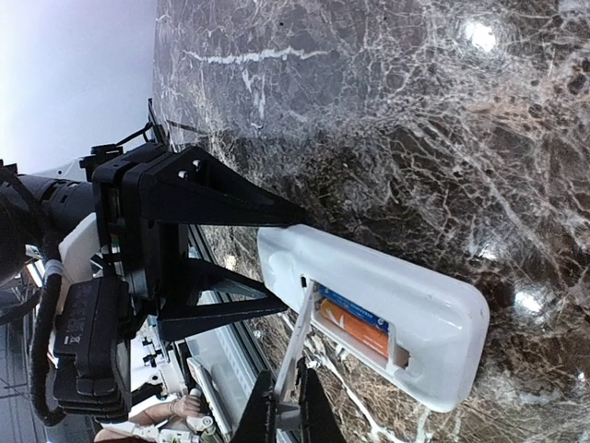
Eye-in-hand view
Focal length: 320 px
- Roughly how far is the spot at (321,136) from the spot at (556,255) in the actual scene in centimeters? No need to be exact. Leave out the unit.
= 11
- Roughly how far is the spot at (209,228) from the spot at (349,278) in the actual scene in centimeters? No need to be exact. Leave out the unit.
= 25
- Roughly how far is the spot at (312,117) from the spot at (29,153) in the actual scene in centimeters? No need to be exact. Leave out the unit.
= 70
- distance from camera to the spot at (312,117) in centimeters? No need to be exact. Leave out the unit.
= 15
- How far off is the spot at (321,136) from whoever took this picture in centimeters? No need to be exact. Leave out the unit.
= 14
